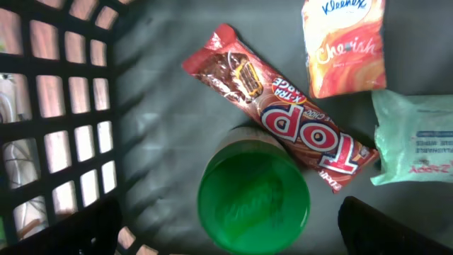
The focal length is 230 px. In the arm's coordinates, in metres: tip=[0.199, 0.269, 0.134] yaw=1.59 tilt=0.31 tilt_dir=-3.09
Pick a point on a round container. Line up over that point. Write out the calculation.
Round container: pixel (253, 195)
Going straight down, the gripper lands at: (226, 180)
Gap right in the image ~ 0.016 m
Gap up in the image ~ -0.008 m
Image right, in the arm's axes = (cos(yaw), sin(yaw)) = (cos(1.59), sin(1.59)) = (-0.019, 1.000)
Image up, in the arm's axes = (-sin(yaw), cos(yaw)) = (-1.000, -0.019)
Move = gap right * image right + gap up * image up = 0.016 * (-0.019, 1.000) + (-0.008) * (-1.000, -0.019) = (0.008, 0.016) m
New position = tip + move = (0.199, 0.269) + (0.008, 0.016) = (0.207, 0.285) m
Distance to move = sqrt(0.008**2 + 0.016**2) = 0.018 m
Already lined up (within 0.02 m)? 0.018 < 0.02, so yes
